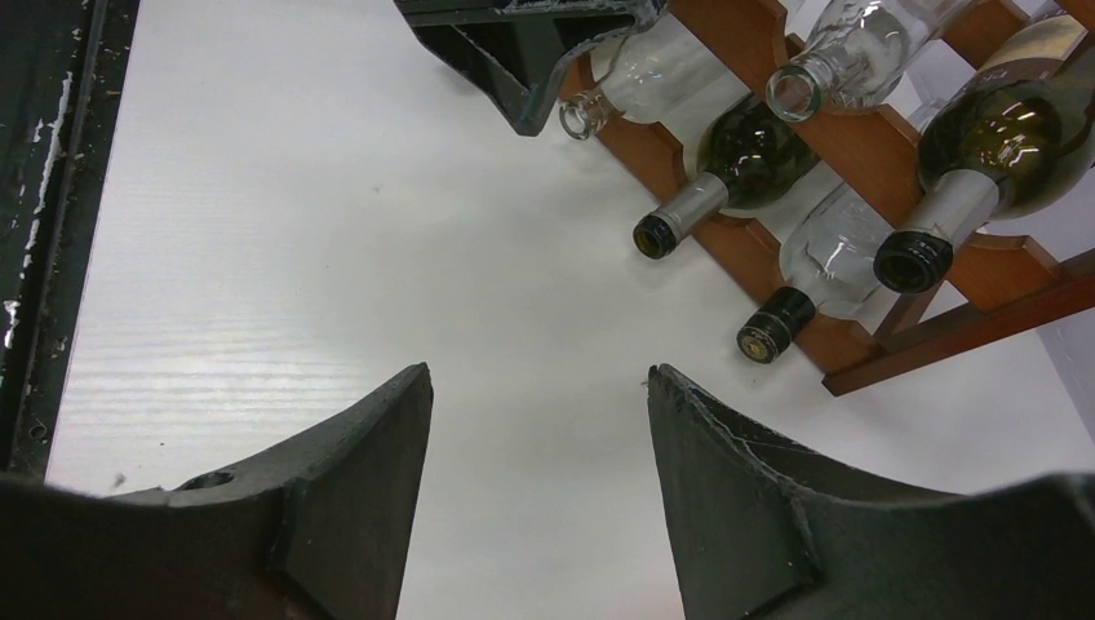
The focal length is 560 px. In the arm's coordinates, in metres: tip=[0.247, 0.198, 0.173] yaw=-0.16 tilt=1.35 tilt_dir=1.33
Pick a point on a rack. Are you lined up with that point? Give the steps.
Rack: at (1024, 289)
Spot straight below the gripper: (441, 473)
Error right in the image ≈ 0.260 m
Error up in the image ≈ 0.077 m
Image right, in the arm's axes = (cos(yaw), sin(yaw)) = (cos(-0.16), sin(-0.16)) = (0.987, -0.159)
Image up, in the arm's axes = (-sin(yaw), cos(yaw)) = (0.159, 0.987)
Move = error right × image right + error up × image up = 0.260 × (0.987, -0.159) + 0.077 × (0.159, 0.987) = (0.269, 0.035) m
Goal = tip + move = (0.247, 0.198) + (0.269, 0.035) = (0.516, 0.233) m
Distance to move = √(0.269² + 0.035²) = 0.271 m
Lined up (within 0.02 m)? 0.271 ≥ 0.02, so no
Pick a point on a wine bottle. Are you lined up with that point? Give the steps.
Wine bottle: at (827, 252)
Spot straight below the gripper: (441, 473)
Error right in the image ≈ 0.227 m
Error up in the image ≈ 0.139 m
Image right, in the arm's axes = (cos(yaw), sin(yaw)) = (cos(-0.16), sin(-0.16)) = (0.987, -0.159)
Image up, in the arm's axes = (-sin(yaw), cos(yaw)) = (0.159, 0.987)
Move = error right × image right + error up × image up = 0.227 × (0.987, -0.159) + 0.139 × (0.159, 0.987) = (0.246, 0.101) m
Goal = tip + move = (0.247, 0.198) + (0.246, 0.101) = (0.493, 0.299) m
Distance to move = √(0.246² + 0.101²) = 0.266 m
Lined up (within 0.02 m)? 0.266 ≥ 0.02, so no
